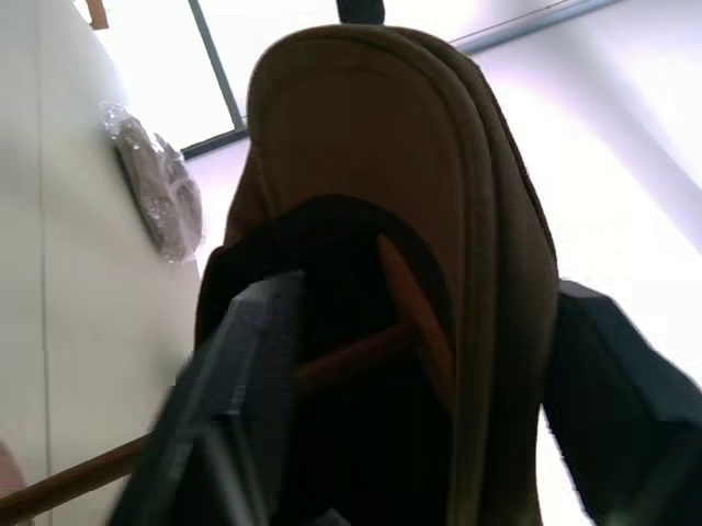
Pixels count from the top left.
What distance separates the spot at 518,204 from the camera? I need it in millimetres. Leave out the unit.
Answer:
70
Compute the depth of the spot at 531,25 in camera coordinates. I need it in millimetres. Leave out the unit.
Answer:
1063
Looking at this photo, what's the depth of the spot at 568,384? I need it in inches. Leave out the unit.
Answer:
2.8
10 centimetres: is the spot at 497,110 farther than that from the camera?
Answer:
No.
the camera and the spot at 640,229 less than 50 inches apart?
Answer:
Yes.
